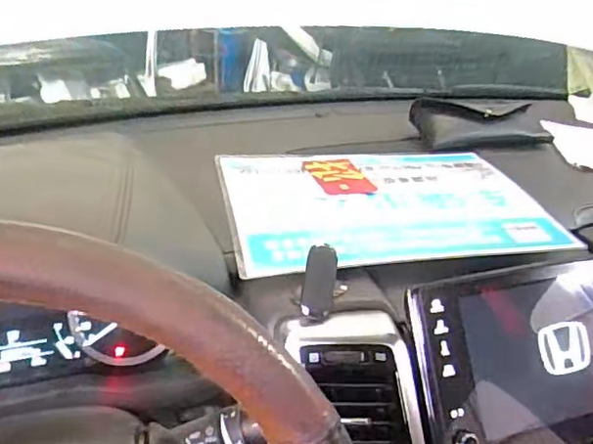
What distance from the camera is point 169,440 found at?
36.9 cm

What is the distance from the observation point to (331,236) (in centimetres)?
50.9

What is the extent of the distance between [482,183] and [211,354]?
1.418ft

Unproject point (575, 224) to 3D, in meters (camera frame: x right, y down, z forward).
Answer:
(0.272, 0.002, 0.570)

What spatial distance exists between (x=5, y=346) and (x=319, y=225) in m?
0.295

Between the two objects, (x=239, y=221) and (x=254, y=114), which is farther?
(x=254, y=114)

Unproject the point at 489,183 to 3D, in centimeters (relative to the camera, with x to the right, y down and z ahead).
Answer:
(19.9, -4.0, 60.4)

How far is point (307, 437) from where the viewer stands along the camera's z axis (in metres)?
0.254

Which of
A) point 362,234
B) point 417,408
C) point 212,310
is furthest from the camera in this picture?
point 362,234

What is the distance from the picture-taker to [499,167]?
0.648m

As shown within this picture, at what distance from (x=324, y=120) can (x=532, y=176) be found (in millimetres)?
266

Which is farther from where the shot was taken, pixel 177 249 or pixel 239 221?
pixel 239 221

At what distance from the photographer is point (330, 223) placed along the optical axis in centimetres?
52.2

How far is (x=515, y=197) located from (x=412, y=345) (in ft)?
0.763

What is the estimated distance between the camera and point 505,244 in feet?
1.663

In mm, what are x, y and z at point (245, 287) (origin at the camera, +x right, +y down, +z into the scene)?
(-41, 52, 467)

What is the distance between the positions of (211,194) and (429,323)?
0.227 metres

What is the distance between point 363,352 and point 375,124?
1.278 feet

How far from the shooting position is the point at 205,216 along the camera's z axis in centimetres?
49.5

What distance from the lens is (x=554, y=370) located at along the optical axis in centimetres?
45.1

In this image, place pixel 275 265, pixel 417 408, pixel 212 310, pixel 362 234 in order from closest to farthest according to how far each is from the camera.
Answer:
1. pixel 212 310
2. pixel 417 408
3. pixel 275 265
4. pixel 362 234

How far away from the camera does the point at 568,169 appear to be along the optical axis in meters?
0.637

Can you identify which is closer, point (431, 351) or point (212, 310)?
point (212, 310)
